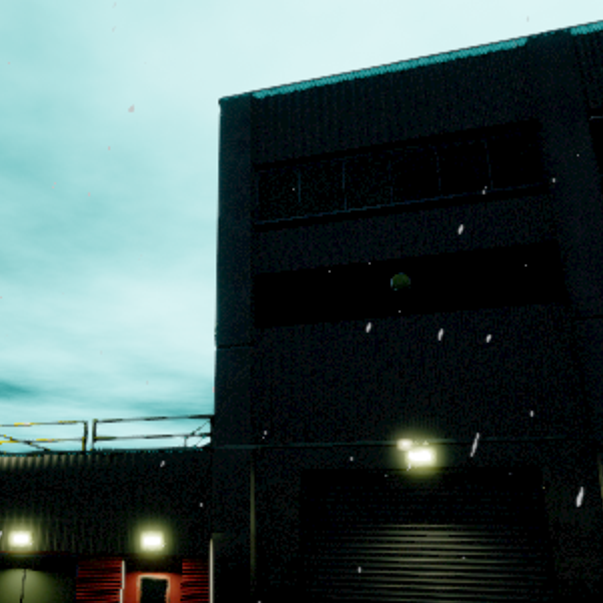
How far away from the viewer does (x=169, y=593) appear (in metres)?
14.1

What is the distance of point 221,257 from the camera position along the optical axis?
16.8 metres

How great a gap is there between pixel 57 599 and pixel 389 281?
1118 cm

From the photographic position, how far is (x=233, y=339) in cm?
1585

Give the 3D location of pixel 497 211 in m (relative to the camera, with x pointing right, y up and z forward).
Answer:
(4.43, 2.04, 16.18)

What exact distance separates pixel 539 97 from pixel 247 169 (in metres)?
7.27

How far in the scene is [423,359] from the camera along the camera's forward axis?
49.6 feet

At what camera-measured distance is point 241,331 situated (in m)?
15.9

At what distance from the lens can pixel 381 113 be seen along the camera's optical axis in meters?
17.8

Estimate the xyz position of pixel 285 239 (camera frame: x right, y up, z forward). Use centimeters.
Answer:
(-54, 155, 1689)

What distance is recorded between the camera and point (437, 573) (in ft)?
44.9

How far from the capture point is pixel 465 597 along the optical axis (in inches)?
529

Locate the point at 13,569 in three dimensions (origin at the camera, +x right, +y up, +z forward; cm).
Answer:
(-731, -681, 1485)

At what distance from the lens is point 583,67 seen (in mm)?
17223
